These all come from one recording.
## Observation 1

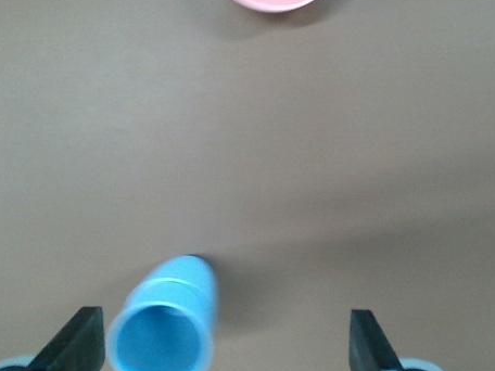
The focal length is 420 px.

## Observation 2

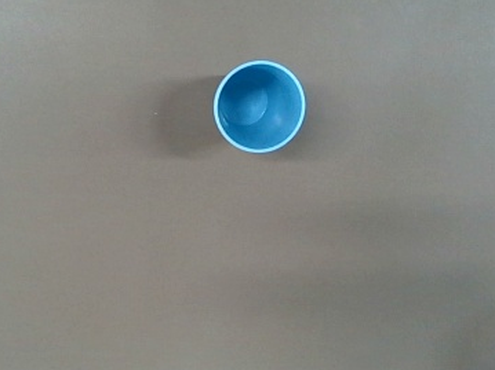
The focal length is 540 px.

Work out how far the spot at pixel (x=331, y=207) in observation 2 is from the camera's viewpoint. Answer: about 60.3 centimeters
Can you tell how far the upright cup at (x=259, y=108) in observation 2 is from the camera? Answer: about 56.4 centimeters
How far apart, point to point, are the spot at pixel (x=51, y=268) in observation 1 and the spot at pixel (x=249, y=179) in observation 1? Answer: about 25.4 centimeters
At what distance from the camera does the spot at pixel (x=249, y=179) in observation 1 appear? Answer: about 47.4 centimeters
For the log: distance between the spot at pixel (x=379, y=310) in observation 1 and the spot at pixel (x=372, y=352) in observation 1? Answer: about 40.5 centimeters
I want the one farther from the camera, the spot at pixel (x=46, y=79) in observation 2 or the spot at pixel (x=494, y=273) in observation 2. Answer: the spot at pixel (x=494, y=273) in observation 2
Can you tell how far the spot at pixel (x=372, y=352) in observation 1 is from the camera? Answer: about 12.0 centimeters
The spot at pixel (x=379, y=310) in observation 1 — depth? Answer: about 49.4 centimeters
